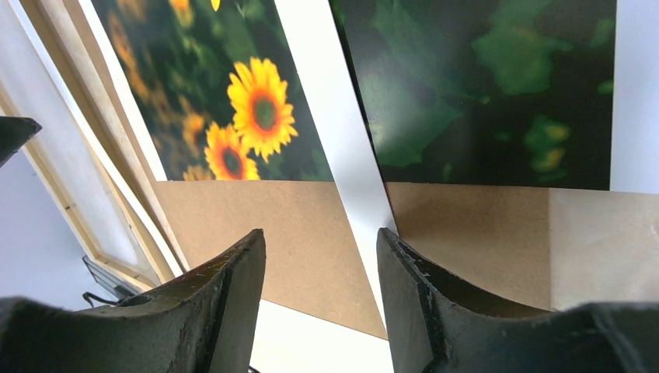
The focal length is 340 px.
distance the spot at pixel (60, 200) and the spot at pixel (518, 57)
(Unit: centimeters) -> 69.6 centimeters
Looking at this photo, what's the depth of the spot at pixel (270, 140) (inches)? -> 6.7 inches
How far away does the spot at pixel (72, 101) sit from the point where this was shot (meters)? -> 0.319 meters
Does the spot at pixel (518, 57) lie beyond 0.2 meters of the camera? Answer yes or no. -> no
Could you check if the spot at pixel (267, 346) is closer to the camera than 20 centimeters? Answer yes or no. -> no
